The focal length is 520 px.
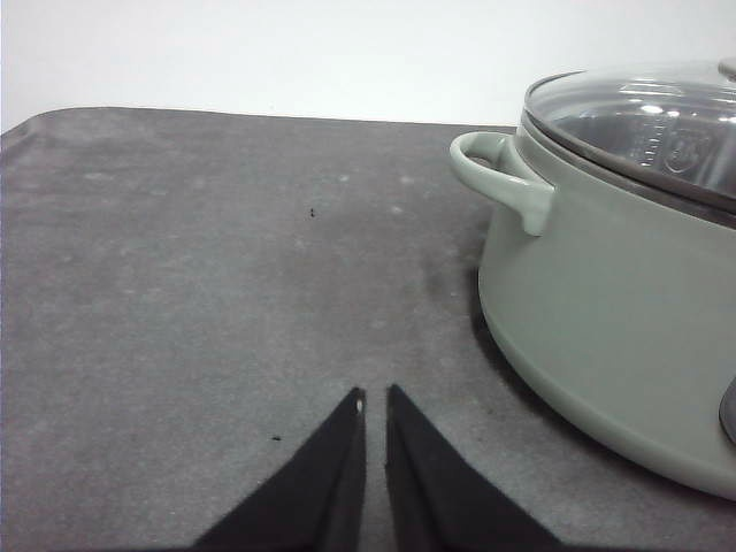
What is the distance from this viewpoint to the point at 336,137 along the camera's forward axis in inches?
25.49

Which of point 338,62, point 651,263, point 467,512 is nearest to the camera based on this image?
point 467,512

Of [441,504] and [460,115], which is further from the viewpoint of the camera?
[460,115]

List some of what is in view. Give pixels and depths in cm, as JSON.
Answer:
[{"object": "steamer", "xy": [610, 323], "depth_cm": 21.6}]

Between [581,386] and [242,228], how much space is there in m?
0.301

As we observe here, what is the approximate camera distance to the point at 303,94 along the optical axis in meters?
0.696

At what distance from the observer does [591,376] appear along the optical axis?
23.0cm

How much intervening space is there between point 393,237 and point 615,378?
0.812 feet

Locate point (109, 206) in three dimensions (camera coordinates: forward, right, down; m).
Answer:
(0.454, -0.236, -0.060)

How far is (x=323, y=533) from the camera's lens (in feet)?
0.212

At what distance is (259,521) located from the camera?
0.063 metres

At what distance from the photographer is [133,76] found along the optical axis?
0.667m

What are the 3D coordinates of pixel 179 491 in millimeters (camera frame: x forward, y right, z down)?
(231, -89, 95)

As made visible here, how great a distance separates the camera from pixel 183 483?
0.234 metres

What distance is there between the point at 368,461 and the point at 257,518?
0.196 m

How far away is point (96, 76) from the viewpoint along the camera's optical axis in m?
0.664

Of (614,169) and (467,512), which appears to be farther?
(614,169)

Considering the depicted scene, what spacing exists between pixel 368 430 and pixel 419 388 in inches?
1.68
